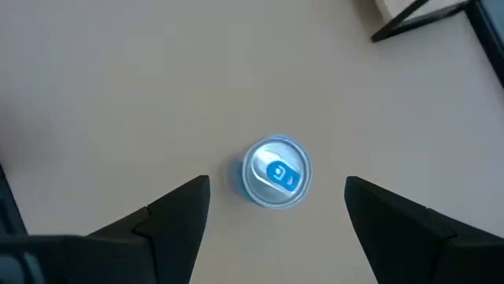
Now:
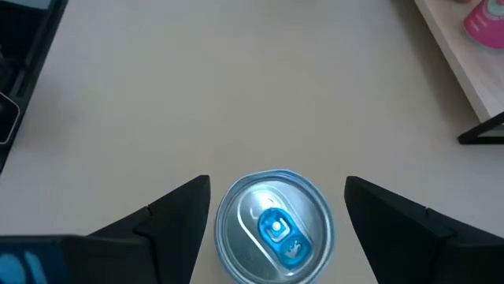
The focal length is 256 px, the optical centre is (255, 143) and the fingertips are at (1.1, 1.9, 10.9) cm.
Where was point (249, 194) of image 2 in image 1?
[257, 157]
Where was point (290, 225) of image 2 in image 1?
[285, 167]
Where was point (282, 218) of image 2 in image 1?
[279, 165]
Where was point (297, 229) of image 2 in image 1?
[290, 169]
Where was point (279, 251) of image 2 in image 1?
[283, 182]
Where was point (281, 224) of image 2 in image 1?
[280, 169]
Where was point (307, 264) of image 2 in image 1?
[301, 186]
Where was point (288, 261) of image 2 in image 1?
[289, 187]
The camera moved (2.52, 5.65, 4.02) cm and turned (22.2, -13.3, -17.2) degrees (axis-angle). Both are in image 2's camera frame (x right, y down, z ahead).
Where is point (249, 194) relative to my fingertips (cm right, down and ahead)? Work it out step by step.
Same point in image 1: (257, 157)
Lens distortion: small
With the camera's turn undone = (257, 157) rotated by (-22.2, 13.3, 17.2) degrees = (300, 275)
Disparity in y = 275 - 194 = 81 px
Pixels from centre = 275 - 143 = 132 px
Depth = (focal length · move down - pixels from centre · move ahead) / disparity = (256 · 5.65 - 132 · 4.02) / 81 = (1446.4 - 530.64) / 81 = 915.76 / 81 = 11.3 cm
Right of the camera = (x - centre x) · depth / focal length = (249 - 255) · 11.3 / 256 = -0.3 cm
Down from the camera = (y - centre y) · depth / focal length = (194 - 143) · 11.3 / 256 = 2.3 cm
Offset = (right, down, depth) - fingertips = (-0.3, 2.3, 11.3) - (1.1, 1.9, 10.9) = (-1.4, 0.4, 0.4) cm
Would closing now pinch that exact spot? yes
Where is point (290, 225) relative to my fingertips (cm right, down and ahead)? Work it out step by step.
Same point in image 1: (285, 167)
Lens distortion: small
With the camera's turn undone = (285, 167) rotated by (-22.2, 13.3, 17.2) degrees = (329, 300)
Disparity in y = 300 - 225 = 75 px
Pixels from centre = 300 - 143 = 157 px
Depth = (focal length · move down - pixels from centre · move ahead) / disparity = (256 · 5.65 - 157 · 4.02) / 75 = (1446.4 - 631.14) / 75 = 815.26 / 75 = 10.9 cm
Right of the camera = (x - centre x) · depth / focal length = (290 - 255) · 10.9 / 256 = 1.5 cm
Down from the camera = (y - centre y) · depth / focal length = (225 - 143) · 10.9 / 256 = 3.5 cm
Offset = (right, down, depth) - fingertips = (1.5, 3.5, 10.9) - (1.1, 1.9, 10.9) = (0.4, 1.6, 0.0) cm
Would closing now pinch that exact spot? maybe
